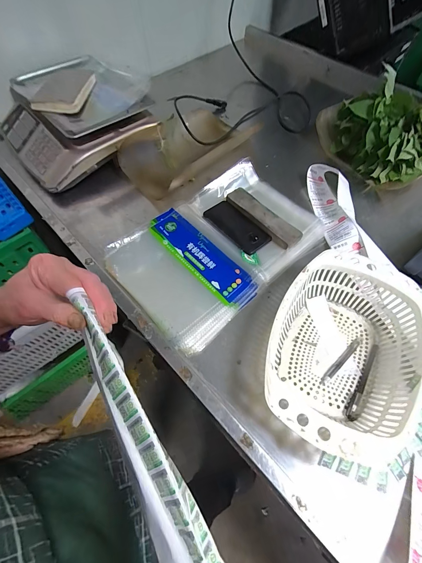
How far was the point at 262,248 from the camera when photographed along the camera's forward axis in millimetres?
589

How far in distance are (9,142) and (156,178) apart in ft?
1.368

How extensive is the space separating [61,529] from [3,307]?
0.768ft

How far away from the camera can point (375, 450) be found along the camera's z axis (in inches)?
12.88

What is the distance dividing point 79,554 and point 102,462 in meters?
0.163

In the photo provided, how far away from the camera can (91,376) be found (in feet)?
3.728

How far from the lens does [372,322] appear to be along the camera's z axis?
50.3cm

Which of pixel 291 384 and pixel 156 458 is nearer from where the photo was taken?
pixel 156 458

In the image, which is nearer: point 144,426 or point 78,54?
point 144,426

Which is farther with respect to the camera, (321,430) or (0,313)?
(321,430)

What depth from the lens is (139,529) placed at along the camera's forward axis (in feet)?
1.435

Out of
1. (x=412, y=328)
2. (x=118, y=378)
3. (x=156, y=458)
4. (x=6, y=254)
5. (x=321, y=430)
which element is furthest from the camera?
(x=6, y=254)

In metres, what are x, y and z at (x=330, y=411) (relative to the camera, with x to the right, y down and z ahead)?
(0.188, 0.205, 0.426)

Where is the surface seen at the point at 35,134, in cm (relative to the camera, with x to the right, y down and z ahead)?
(-41.8, -34.9, 64.3)

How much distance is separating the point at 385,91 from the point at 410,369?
0.676 metres

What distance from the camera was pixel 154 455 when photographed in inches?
7.94

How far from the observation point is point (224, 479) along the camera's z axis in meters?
0.969

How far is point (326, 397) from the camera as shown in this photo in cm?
43.6

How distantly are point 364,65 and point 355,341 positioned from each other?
1148 mm

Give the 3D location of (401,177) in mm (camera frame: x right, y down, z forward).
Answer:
(491, -267, 696)

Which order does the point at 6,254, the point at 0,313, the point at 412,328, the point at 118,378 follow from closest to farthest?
the point at 118,378, the point at 0,313, the point at 412,328, the point at 6,254

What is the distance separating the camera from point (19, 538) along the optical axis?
204 millimetres

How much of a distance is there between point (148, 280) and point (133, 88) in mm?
519
